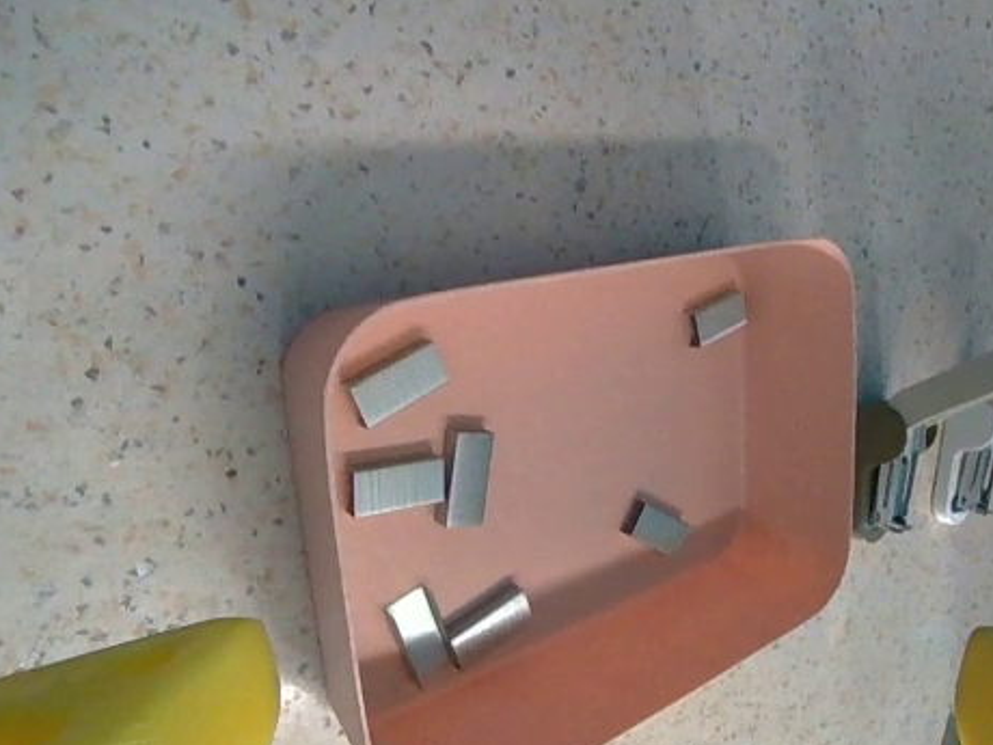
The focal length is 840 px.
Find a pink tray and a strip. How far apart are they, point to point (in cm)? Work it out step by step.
Pink tray: pixel (599, 402), depth ≈ 26.7 cm
Strip: pixel (417, 372), depth ≈ 22.1 cm
Difference in the image plane ≈ 4.9 cm
Depth difference = 26.7 − 22.1 = 4.6 cm
Total distance = √(difference in the image plane² + depth difference²) = √(4.9² + 4.6²) = 6.7 cm
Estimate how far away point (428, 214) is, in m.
0.22
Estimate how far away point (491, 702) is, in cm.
24.3
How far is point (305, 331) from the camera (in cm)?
19.7
